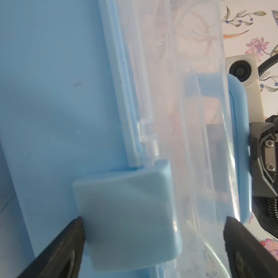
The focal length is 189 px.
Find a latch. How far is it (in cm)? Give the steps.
Position in the image: (125, 215)
Edge pixels: (120, 172), (142, 268)
Size in pixels = √((142 − 120)² + (268 − 172)²) = 98 px
Real size ≈ 4.8 cm
Depth = focal length × real size / size in pixels = 189 × 4.8 / 98 = 9.3 cm
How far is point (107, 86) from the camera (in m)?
0.090
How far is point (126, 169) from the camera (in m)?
0.095
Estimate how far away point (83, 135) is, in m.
0.094
